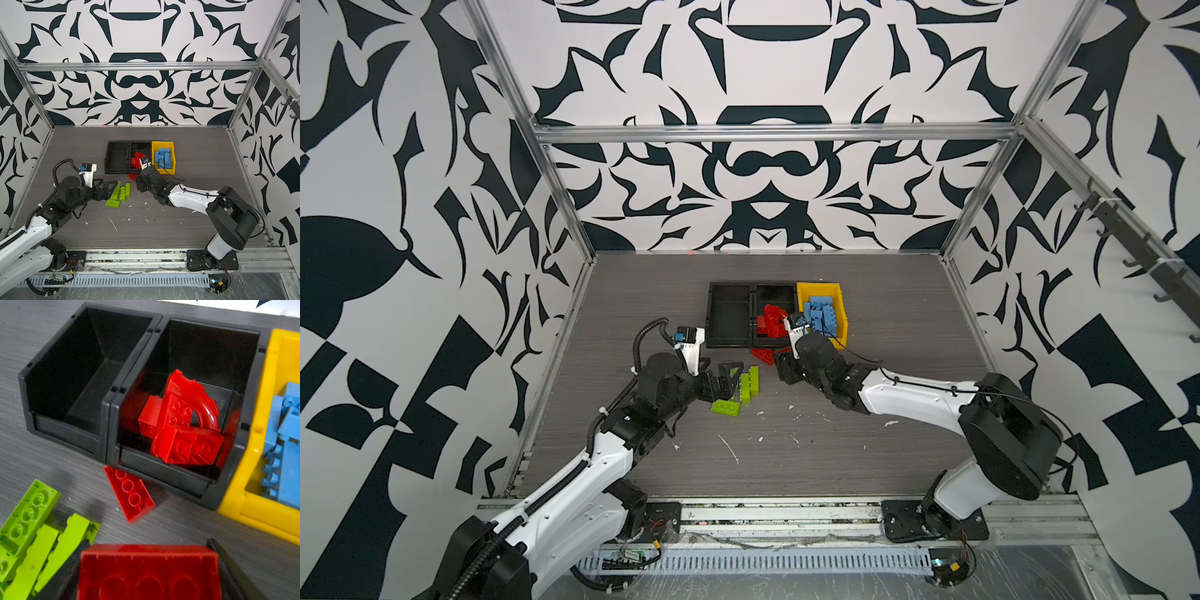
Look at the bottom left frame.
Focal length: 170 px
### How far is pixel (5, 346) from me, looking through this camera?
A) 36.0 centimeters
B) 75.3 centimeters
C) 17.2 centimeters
A)

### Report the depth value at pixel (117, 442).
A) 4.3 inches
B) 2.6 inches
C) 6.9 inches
C)

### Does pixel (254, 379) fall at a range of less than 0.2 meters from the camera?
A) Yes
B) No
A)

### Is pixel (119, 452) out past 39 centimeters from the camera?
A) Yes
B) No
B)

